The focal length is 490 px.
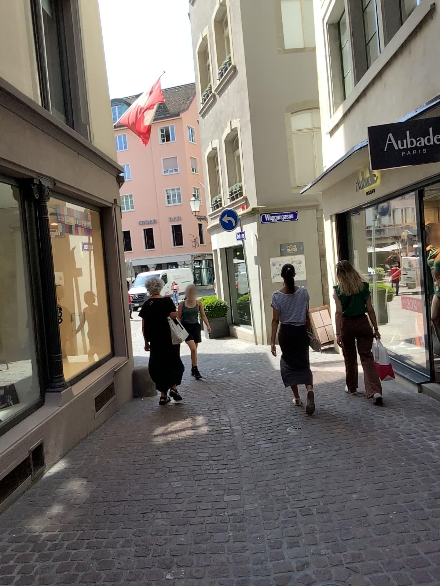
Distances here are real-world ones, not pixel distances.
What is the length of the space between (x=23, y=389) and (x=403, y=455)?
3.30 metres

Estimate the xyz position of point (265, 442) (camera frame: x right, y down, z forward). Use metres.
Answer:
(0.41, 1.37, 4.44)

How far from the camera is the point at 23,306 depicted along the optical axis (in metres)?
4.50

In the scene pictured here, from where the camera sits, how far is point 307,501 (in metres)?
3.15

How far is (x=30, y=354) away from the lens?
453 cm

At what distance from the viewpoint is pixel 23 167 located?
12.9ft

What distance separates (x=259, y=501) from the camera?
3.23 m

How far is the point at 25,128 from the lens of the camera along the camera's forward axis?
160 inches

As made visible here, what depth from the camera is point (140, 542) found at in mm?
2791

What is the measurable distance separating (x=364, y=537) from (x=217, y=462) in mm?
1605

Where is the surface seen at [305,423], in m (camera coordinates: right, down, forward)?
(0.84, 1.32, 4.85)

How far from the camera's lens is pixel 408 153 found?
412cm

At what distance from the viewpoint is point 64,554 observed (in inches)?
107

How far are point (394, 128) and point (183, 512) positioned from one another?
3433 mm

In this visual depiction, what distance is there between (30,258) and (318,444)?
3.06m

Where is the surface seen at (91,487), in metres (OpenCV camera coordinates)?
(-0.96, 1.46, 3.62)
